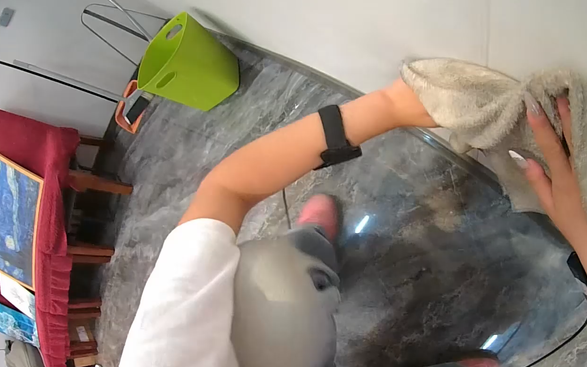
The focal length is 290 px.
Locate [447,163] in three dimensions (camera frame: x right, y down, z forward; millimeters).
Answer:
(323, -50, 555)

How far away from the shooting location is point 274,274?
0.212 meters

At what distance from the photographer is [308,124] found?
1.036 ft

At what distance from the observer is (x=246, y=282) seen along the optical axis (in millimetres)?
206

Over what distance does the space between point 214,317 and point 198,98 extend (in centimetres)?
85.8

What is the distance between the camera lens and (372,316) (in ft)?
1.898

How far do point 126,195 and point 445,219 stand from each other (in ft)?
4.642

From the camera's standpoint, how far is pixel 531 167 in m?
0.188

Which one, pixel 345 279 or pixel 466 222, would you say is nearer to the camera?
pixel 466 222

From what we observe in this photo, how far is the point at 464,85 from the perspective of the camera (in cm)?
22.4

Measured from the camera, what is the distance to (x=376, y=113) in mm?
313

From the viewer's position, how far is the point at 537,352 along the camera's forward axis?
1.181 ft

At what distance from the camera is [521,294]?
41.5 cm

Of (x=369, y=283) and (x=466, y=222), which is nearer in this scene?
(x=466, y=222)

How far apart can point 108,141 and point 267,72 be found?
1255 mm

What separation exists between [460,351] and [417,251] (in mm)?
244

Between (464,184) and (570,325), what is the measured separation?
398mm

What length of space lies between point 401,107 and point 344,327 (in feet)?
1.690

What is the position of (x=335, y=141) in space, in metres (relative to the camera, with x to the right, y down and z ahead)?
(0.044, -0.045, 0.311)

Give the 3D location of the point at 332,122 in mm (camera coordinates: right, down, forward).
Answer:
(40, -68, 313)
